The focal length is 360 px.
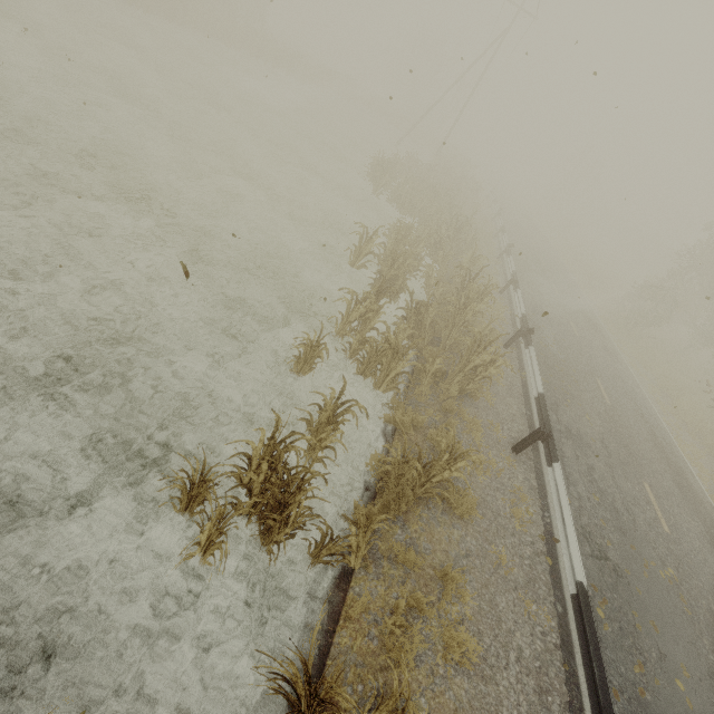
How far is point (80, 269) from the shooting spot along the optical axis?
22.5ft

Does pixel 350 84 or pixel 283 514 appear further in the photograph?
pixel 350 84

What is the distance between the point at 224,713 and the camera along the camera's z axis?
3.75 metres

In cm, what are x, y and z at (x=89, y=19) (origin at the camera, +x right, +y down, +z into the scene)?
(-1270, -1604, 1697)

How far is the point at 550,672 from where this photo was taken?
5.23 meters

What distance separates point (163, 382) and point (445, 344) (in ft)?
23.7

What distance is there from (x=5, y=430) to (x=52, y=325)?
200 centimetres

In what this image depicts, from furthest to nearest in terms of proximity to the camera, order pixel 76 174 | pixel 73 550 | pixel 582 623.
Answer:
pixel 76 174
pixel 582 623
pixel 73 550

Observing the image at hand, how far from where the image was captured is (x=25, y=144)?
8602mm

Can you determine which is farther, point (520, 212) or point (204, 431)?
point (520, 212)

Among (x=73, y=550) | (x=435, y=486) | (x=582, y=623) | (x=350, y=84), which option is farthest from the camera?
(x=350, y=84)

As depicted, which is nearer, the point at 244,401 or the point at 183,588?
the point at 183,588

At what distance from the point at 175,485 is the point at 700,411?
23.9 m

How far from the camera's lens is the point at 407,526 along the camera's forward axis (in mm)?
5836

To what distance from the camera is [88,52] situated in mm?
14328

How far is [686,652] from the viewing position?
253 inches

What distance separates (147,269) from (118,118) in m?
8.04

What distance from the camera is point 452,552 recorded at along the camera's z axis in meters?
5.87

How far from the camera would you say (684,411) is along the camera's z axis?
17.7 meters

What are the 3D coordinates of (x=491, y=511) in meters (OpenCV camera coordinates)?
(2.61, 2.99, 6.92)

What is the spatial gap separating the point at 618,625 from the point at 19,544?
29.2ft
